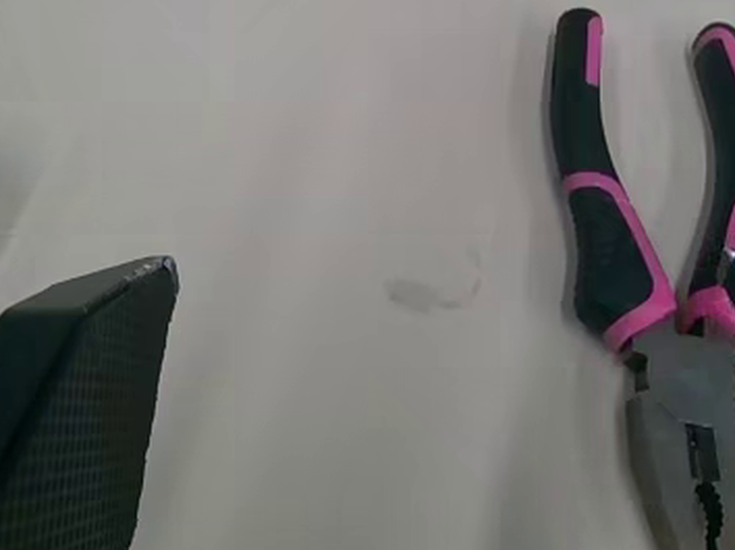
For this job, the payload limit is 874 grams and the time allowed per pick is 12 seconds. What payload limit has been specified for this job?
The specified payload limit is 874 grams.
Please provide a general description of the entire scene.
A pair of pliers with pink-and-black handles and grey metal jaws lies at the right of the view, partly cut off by the edge of the frame. A black gripper finger with a textured face extends in from the lower left. The surface beneath is pale and largely bare, with a faint grey smudge near the centre.
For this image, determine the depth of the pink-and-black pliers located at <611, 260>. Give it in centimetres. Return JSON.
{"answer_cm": 19.0}
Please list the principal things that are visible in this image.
A pair of pink-and-black pliers, a dark textured gripper finger and a pale, faintly marked surface are visible.
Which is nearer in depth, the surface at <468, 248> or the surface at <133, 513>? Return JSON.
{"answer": "surface at <133, 513>"}
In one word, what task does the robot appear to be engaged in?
Grasping
